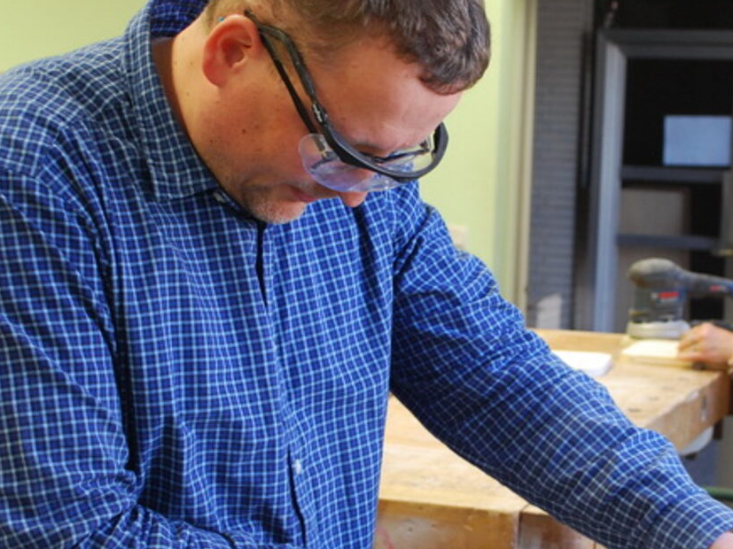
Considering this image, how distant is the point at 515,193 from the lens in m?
5.66

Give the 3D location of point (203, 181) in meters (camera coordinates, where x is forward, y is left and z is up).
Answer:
(1.30, 0.15, 0.09)

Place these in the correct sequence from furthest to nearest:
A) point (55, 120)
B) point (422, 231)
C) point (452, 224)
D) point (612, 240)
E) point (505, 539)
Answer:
1. point (612, 240)
2. point (452, 224)
3. point (505, 539)
4. point (422, 231)
5. point (55, 120)

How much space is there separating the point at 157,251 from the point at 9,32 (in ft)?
17.1

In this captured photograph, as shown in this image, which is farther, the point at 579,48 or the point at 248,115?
the point at 579,48

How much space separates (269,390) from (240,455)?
69mm

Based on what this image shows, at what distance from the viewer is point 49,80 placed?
130 centimetres

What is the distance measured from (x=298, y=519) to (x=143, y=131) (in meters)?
0.41

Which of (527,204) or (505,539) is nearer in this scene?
(505,539)

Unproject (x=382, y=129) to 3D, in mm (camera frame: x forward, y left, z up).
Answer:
(1241, -14, 128)

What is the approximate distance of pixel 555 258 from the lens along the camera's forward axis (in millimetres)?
8007

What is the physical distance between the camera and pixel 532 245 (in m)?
8.01

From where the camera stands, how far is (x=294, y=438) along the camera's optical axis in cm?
137

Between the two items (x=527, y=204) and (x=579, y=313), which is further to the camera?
(x=579, y=313)

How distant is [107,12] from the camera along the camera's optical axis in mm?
5998

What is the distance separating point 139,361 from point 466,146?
4.26 metres

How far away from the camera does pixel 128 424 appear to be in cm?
125

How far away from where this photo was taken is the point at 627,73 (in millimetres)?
8083

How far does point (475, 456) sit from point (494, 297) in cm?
19

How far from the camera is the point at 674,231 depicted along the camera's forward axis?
8.03 meters

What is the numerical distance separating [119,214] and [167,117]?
0.35 feet

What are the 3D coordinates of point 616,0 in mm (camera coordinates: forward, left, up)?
(7908, -1413, 1548)

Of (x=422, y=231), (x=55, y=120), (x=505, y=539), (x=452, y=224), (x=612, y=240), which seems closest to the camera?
(x=55, y=120)
